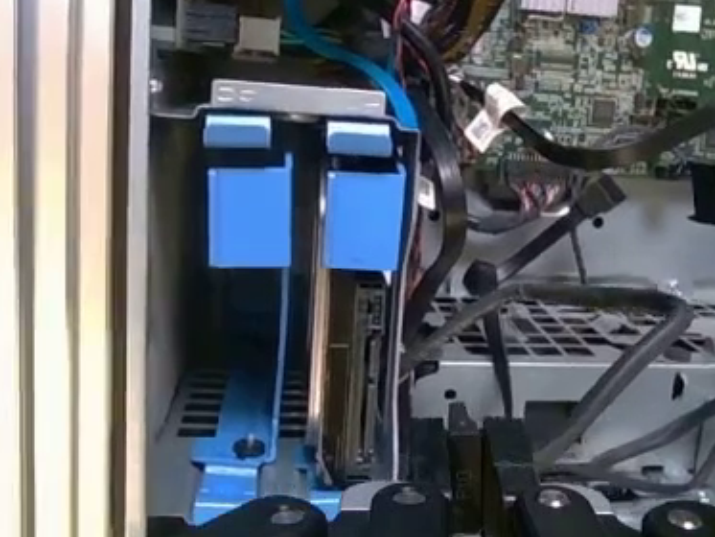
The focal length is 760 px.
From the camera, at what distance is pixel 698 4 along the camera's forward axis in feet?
1.077

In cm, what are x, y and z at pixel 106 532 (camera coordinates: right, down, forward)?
(-12.3, 12.9, 39.0)

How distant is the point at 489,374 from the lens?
277 millimetres

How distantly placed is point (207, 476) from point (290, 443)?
0.031 meters

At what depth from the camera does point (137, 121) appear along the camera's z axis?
178mm

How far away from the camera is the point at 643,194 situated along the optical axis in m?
0.362

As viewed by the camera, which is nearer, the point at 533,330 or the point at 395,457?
the point at 395,457

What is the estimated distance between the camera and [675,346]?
1.001ft

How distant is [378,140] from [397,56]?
0.203 feet

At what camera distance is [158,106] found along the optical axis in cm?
19.8

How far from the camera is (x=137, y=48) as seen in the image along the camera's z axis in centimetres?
17.3

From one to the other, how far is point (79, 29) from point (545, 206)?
0.221 meters

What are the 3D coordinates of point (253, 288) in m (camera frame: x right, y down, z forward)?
(-0.045, 0.008, 0.341)

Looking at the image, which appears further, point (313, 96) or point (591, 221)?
point (591, 221)

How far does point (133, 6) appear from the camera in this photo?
17.1cm

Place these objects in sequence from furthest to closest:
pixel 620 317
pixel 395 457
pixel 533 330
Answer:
pixel 620 317 > pixel 533 330 > pixel 395 457

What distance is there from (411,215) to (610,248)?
7.33 inches

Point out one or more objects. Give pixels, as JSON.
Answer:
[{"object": "thin black disk wire", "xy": [493, 344]}]
